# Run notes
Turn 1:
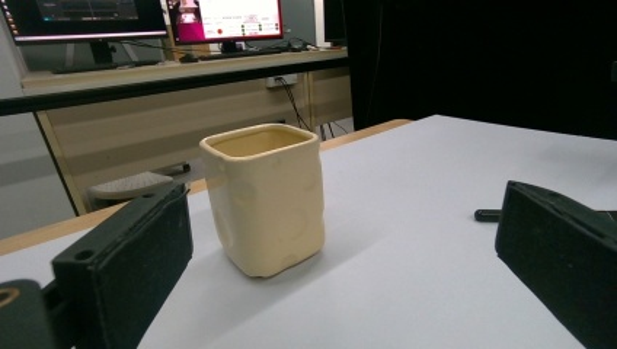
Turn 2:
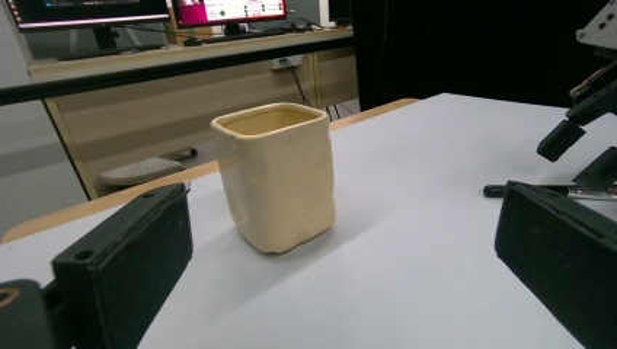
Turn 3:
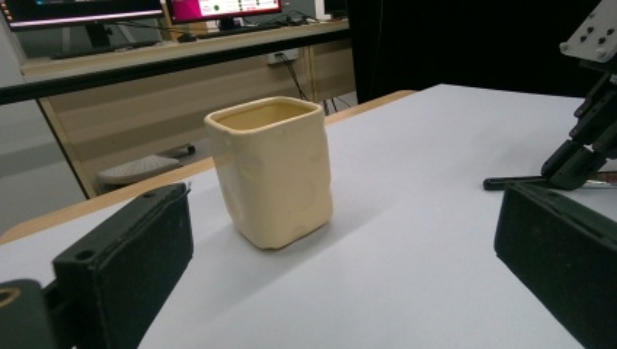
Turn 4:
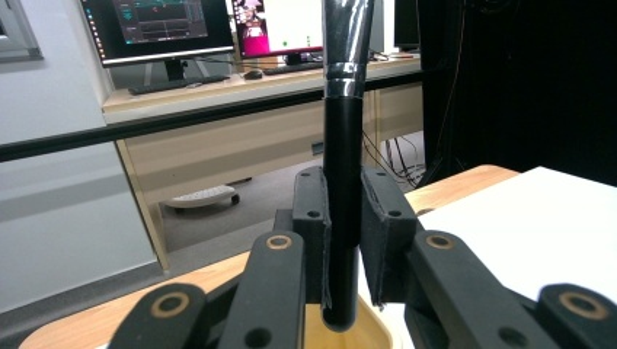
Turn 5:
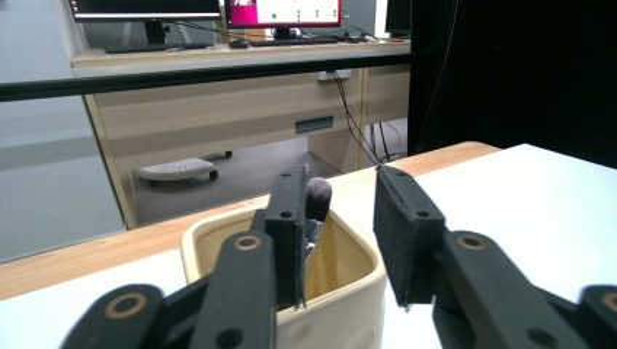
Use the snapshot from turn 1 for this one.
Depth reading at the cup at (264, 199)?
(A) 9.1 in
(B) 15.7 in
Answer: A
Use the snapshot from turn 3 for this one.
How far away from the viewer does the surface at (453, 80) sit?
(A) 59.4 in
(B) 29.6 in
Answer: A
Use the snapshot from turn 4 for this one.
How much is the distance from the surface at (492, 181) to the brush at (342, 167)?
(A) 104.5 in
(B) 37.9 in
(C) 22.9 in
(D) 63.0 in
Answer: C
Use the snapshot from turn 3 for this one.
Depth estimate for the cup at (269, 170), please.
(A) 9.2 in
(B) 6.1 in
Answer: A
